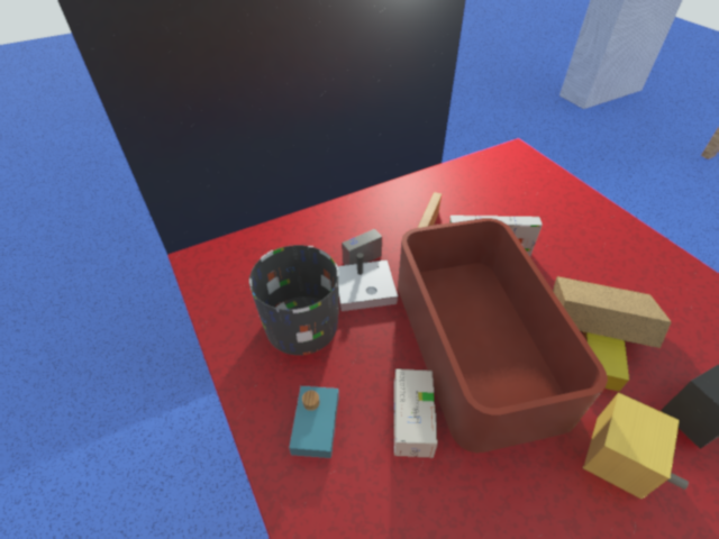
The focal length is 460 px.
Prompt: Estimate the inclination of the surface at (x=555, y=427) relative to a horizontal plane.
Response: 90 deg

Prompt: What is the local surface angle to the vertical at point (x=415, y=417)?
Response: 90 deg

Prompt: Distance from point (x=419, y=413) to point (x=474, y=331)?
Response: 179 mm

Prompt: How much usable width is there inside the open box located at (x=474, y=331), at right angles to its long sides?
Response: 157 mm

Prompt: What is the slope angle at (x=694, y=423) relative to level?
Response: 90 deg

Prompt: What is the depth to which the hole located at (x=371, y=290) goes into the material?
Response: 8 mm

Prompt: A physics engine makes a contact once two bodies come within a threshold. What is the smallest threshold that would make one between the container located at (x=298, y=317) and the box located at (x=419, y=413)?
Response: 113 mm

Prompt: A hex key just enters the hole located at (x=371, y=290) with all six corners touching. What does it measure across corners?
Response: 19 mm

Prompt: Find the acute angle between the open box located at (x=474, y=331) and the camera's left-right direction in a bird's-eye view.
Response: 78 deg

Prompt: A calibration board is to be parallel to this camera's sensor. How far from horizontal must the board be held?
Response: 44 deg

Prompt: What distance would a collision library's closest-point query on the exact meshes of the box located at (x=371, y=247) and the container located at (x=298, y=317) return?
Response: 76 mm

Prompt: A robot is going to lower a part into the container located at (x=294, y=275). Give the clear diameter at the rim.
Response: 118 mm

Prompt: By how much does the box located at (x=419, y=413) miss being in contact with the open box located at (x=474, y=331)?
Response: 6 mm

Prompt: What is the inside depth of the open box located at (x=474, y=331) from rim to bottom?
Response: 95 mm

